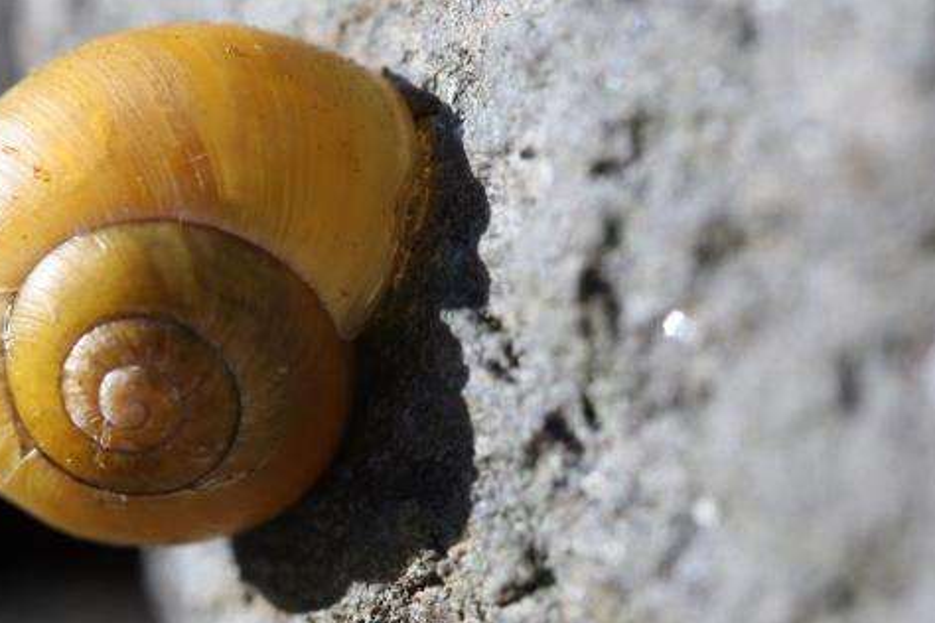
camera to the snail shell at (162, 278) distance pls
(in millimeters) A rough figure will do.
78 mm
